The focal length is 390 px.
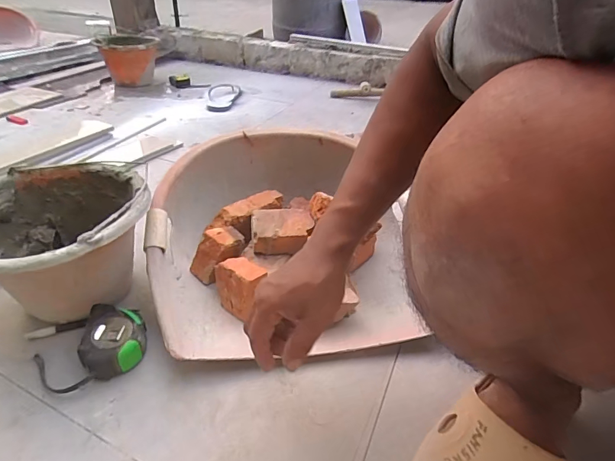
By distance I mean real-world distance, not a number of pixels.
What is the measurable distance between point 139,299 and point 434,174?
53.1 cm

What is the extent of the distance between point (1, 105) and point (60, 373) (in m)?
1.185

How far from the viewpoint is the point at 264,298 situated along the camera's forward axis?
0.368 m

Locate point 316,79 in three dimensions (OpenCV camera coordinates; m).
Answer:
(0.033, -0.654, 1.711)

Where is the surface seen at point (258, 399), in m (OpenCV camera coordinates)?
(-0.061, 0.207, 0.478)

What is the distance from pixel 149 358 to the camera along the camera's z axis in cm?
50.9

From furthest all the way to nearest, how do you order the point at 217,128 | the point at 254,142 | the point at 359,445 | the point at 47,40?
the point at 47,40
the point at 217,128
the point at 254,142
the point at 359,445

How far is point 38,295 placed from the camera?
494mm

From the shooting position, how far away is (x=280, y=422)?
45.8cm

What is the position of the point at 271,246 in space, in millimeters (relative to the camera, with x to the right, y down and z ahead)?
(-58, 25, 622)

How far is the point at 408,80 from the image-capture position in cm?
36.1

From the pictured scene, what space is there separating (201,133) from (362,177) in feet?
2.996

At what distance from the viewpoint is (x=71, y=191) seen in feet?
1.998

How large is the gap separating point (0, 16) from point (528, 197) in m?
2.775

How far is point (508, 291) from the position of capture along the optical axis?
6.55 inches

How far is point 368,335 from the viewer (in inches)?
21.81

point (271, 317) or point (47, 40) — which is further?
point (47, 40)

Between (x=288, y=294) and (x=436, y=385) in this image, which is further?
(x=436, y=385)

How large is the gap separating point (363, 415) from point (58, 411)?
1.183 feet

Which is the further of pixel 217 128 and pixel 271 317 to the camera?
pixel 217 128

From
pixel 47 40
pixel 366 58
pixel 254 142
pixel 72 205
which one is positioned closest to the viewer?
pixel 72 205

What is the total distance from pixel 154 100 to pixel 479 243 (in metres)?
1.454

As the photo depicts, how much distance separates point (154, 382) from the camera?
48.6cm
